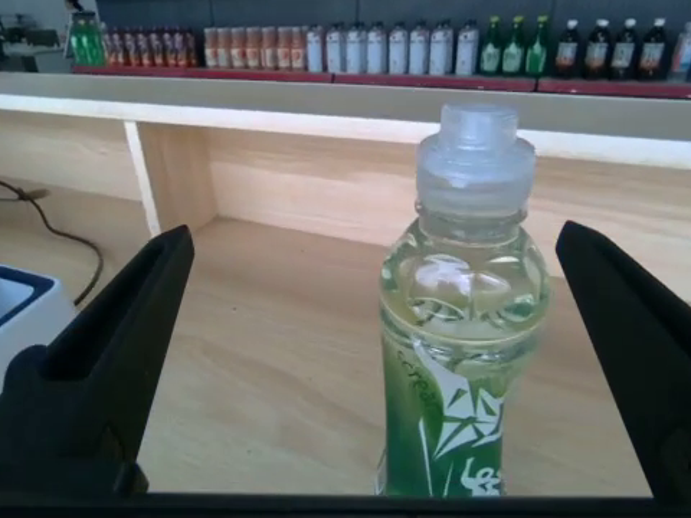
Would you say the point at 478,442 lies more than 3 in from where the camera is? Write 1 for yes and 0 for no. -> 1
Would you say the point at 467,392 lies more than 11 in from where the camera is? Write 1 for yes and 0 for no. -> 0
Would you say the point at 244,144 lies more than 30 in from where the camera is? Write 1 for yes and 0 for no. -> 0
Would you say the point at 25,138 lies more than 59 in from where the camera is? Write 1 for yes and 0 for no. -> 0
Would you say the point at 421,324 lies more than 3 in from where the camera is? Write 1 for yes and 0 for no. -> 1
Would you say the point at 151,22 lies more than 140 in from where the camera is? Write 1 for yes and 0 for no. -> 0
